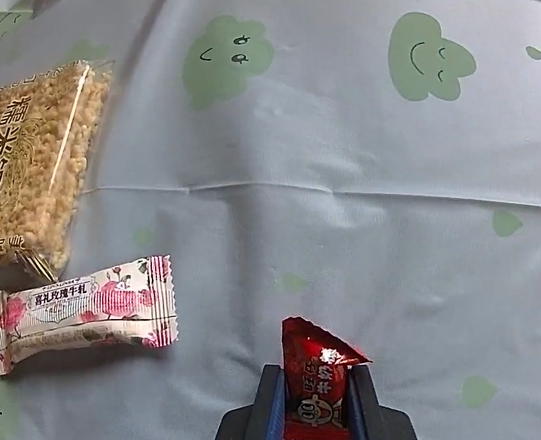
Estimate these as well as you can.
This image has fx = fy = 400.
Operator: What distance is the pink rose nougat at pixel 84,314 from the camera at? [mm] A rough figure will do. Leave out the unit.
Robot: 120
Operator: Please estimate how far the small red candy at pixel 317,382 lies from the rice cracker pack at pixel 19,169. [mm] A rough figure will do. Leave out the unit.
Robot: 143
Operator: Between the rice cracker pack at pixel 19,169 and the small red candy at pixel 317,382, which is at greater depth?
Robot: rice cracker pack
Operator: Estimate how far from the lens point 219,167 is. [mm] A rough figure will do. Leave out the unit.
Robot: 154
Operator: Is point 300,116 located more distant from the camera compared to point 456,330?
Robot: Yes
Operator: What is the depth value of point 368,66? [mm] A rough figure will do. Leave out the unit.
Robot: 171
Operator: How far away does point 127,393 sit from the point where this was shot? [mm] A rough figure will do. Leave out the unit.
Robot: 119
